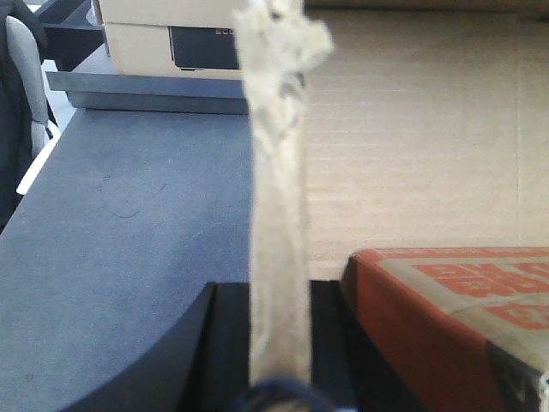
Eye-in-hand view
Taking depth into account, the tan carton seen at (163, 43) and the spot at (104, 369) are 551 mm apart.
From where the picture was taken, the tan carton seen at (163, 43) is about 769 mm away.
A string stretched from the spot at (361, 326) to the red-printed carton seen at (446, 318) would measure 81 mm.
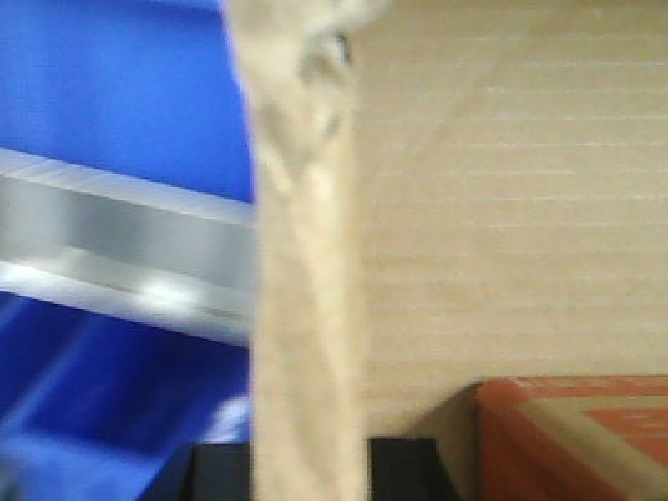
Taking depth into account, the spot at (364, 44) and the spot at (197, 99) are 252 mm apart.
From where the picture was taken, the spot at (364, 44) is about 254 mm away.
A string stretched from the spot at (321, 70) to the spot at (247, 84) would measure 7 mm.
